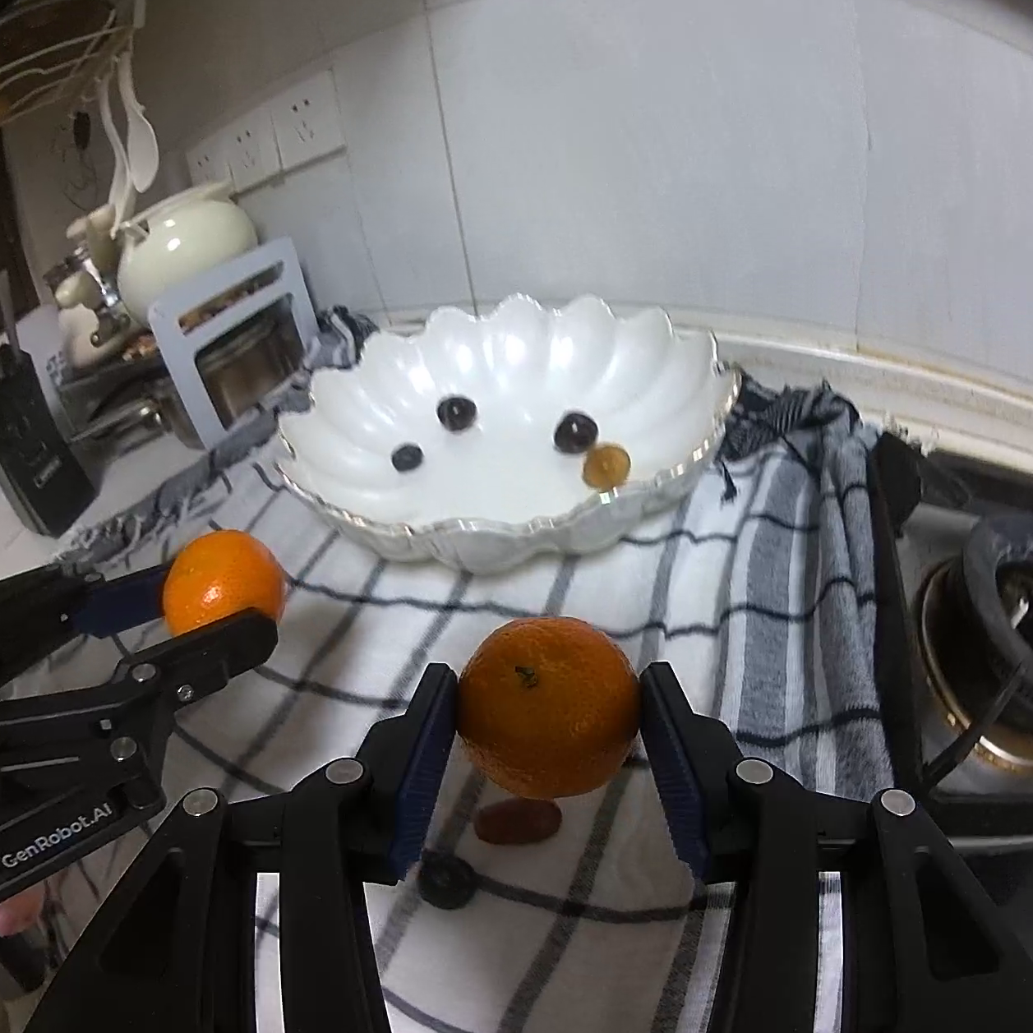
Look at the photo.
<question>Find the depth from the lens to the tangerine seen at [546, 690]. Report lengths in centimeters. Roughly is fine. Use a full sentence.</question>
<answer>The picture puts the tangerine seen at [546, 690] at a depth of 11 centimeters.</answer>
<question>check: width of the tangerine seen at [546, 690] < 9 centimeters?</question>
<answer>yes</answer>
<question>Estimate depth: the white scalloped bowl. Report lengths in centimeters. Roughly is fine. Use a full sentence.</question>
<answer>The camera's distance to the white scalloped bowl comes out to 31 centimeters.</answer>
